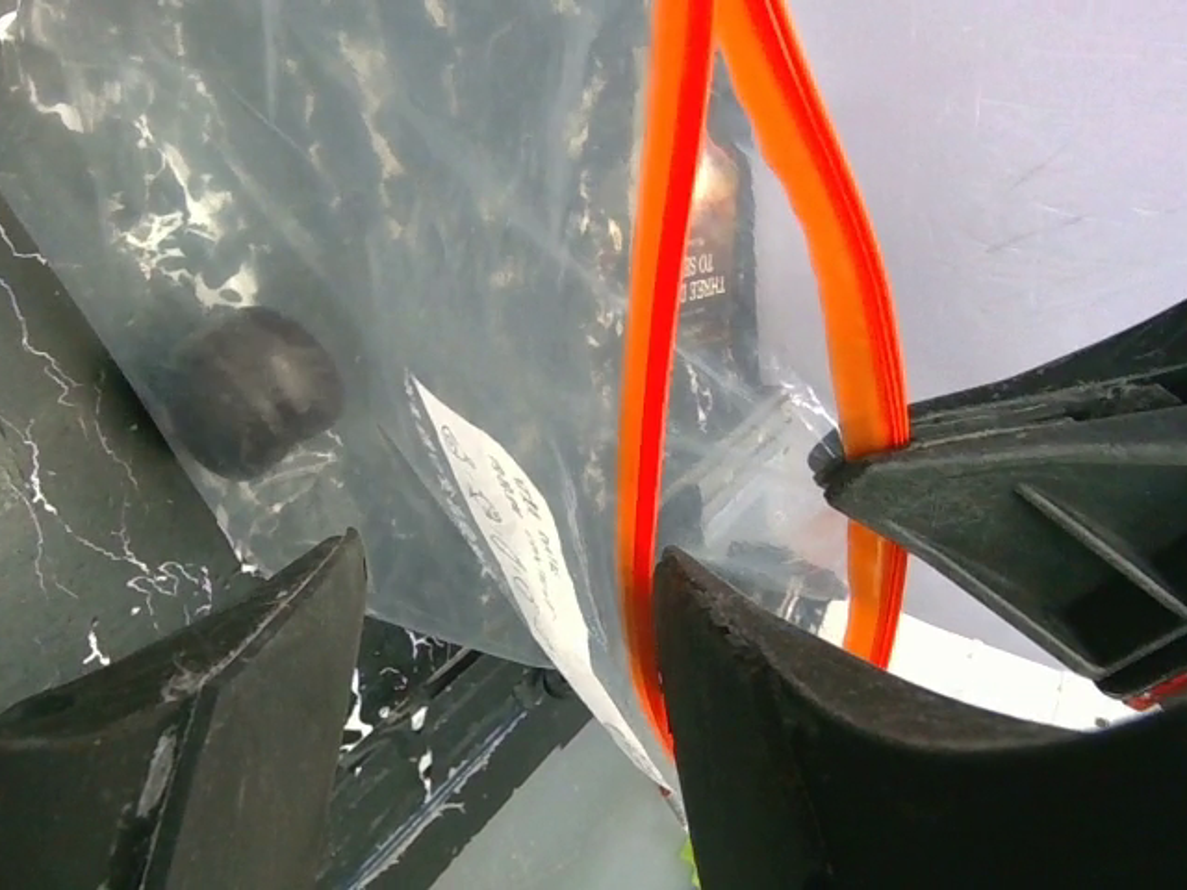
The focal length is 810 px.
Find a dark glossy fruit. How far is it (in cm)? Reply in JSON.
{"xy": [253, 384], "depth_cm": 33.1}
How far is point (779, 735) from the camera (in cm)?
7.4
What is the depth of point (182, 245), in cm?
30.2
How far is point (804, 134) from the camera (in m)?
0.120
